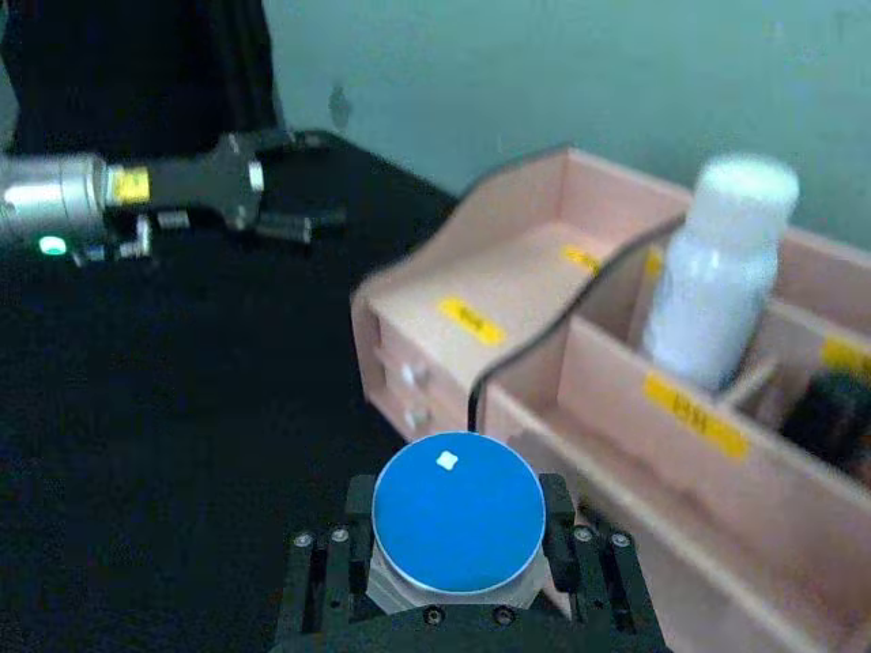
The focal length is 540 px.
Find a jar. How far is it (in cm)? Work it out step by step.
Location: (457, 514)
Edges: (372, 525), (544, 518)
Apparent size = √((544 − 372)² + (525 − 518)²) = 172 px
Actual size ≈ 4.6 cm
Distance from the camera = focal length × actual size / apparent size = 540 × 4.6 / 172 = 14.4 cm
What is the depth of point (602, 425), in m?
0.287
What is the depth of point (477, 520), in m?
0.142
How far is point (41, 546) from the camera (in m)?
0.298
